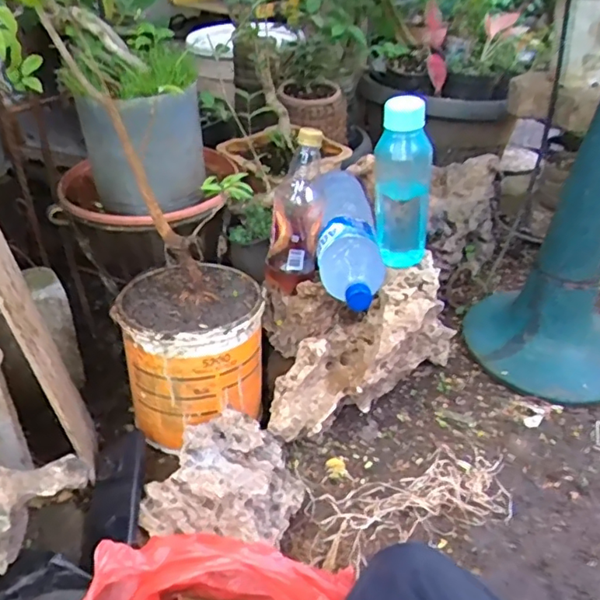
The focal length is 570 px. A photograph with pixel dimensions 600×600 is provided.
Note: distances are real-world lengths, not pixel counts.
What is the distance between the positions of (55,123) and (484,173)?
79.8 centimetres

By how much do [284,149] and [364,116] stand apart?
713mm

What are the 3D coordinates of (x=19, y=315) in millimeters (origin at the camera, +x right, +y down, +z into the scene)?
(-296, 16, 600)

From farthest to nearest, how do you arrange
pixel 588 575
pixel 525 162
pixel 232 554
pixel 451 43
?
pixel 525 162 > pixel 451 43 > pixel 588 575 > pixel 232 554

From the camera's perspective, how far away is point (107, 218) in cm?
72.1

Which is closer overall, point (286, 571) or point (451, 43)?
point (286, 571)

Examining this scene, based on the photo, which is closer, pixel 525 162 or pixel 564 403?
pixel 564 403

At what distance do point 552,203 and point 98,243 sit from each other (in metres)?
0.870

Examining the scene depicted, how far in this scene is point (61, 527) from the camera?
0.667 metres

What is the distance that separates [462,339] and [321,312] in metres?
0.367

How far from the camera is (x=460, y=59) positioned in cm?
142.1

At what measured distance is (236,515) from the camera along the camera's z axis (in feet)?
2.050

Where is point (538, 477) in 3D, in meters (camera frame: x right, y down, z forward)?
(0.325, 0.242, 0.778)

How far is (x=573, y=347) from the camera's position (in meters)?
0.914

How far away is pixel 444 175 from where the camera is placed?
3.647ft

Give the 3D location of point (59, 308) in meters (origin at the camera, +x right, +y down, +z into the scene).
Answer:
(-0.338, 0.011, 0.800)

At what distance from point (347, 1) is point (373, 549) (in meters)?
1.141

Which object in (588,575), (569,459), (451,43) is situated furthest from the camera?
(451,43)

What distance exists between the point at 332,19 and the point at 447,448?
850 mm

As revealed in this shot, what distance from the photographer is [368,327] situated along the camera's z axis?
76.7 centimetres

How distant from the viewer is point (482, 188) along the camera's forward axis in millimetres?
1081

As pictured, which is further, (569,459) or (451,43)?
(451,43)

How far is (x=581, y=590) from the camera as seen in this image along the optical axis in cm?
67.0
